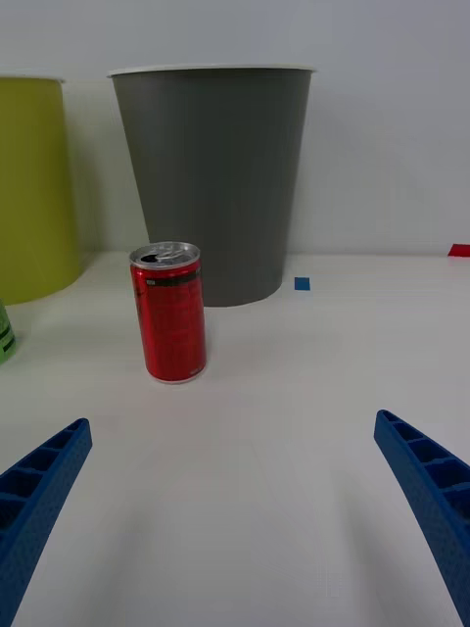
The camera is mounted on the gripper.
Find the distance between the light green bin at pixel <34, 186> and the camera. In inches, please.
approx. 15.9 inches
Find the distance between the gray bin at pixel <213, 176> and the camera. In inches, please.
approx. 14.1 inches
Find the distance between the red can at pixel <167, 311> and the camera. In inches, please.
approx. 11.1 inches
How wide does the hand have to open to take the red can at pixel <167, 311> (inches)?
approx. 2.0 inches
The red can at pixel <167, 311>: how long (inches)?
approx. 4.5 inches
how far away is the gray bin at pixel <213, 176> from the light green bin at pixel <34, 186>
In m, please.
approx. 0.198 metres
